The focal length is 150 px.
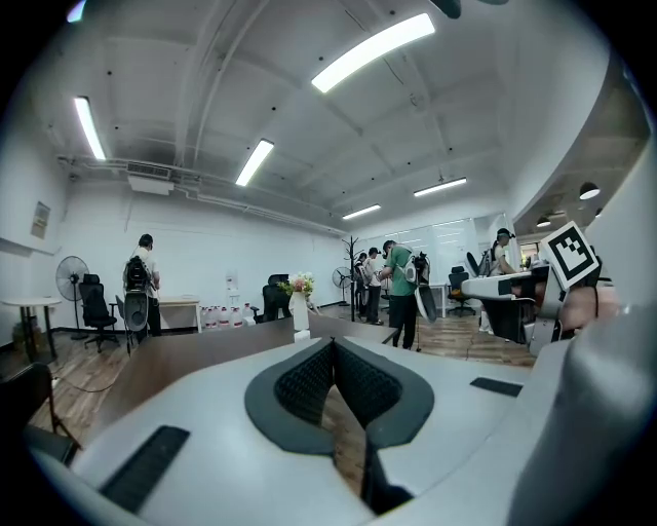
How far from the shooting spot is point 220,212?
10.074ft

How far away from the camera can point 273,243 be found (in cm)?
401.6

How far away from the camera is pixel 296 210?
14.853 ft

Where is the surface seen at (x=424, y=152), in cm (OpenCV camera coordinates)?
(220.5, -255.8, 284.0)

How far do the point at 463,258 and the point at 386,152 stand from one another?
10.764ft

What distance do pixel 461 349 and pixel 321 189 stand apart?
4.81 metres

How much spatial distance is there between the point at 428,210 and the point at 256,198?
15.796ft

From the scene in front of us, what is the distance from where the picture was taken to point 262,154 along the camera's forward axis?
5.911 ft

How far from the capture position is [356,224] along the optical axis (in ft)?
18.43

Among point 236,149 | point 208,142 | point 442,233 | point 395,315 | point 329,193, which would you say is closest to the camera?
point 395,315

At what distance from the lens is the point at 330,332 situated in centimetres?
81.8

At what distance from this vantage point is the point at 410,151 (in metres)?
2.87

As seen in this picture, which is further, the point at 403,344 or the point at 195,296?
the point at 195,296

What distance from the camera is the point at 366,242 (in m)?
5.28

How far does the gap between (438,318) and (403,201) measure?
3549 mm

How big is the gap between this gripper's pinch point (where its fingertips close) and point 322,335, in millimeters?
753

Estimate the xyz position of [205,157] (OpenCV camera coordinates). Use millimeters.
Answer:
(-2473, -2087, 2248)

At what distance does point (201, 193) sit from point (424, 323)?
534.4 centimetres

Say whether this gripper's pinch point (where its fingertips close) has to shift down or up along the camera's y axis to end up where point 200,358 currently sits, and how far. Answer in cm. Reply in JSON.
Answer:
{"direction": "down", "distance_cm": 33.6}

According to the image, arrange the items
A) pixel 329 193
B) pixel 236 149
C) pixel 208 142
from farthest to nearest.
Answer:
1. pixel 329 193
2. pixel 236 149
3. pixel 208 142

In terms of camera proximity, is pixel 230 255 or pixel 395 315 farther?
pixel 230 255

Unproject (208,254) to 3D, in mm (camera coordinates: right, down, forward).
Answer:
(-2597, -168, 2840)

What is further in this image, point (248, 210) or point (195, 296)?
point (248, 210)

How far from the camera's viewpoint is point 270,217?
3.78 m

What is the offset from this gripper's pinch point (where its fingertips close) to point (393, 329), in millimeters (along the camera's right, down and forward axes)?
(341, 315, 666)

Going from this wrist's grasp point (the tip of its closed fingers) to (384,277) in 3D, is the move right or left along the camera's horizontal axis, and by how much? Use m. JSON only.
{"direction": "right", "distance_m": 0.654}

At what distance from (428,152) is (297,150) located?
2.99 meters
